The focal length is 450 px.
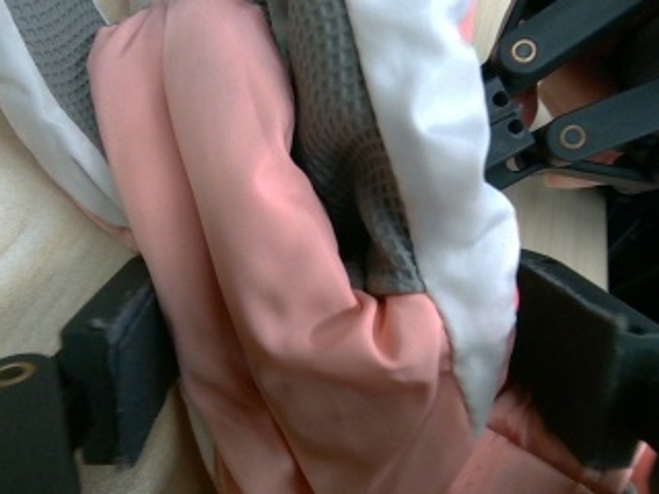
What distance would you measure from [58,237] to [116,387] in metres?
0.05

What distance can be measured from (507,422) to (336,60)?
0.07 m

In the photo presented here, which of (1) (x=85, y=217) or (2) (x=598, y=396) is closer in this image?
(2) (x=598, y=396)

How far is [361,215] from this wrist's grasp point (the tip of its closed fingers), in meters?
0.04

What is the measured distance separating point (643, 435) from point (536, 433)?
15 millimetres

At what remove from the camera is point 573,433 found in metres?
0.08

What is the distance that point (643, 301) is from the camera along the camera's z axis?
43.2 cm

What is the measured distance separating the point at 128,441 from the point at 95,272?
4.3 centimetres

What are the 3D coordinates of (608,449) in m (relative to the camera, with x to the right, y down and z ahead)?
(0.043, 0.031, 0.071)

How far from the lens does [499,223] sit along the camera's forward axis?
0.08 meters

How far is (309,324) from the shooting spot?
0.07 m

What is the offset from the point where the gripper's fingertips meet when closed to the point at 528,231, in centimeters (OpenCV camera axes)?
(9.1, -1.5, 10.1)

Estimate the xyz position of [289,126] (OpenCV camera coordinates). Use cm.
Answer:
(-0.6, -1.9, 7.1)

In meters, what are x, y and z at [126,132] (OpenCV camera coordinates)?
(-0.034, -0.019, 0.073)

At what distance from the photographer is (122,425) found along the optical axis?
6.4cm

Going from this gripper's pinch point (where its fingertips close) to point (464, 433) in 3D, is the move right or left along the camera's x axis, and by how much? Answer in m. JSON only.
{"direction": "right", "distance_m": 0.020}

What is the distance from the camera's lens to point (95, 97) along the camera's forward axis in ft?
0.25

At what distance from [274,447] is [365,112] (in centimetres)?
5.7

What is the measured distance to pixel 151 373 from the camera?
0.242 feet

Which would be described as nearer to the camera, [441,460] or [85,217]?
[441,460]

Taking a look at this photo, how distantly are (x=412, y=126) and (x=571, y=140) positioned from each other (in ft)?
0.16

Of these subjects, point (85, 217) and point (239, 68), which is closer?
point (239, 68)

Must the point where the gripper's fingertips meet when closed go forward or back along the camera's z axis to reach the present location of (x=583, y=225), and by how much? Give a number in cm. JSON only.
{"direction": "forward", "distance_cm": 14.2}

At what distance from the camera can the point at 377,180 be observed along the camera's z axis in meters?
0.07

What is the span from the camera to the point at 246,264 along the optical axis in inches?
2.65
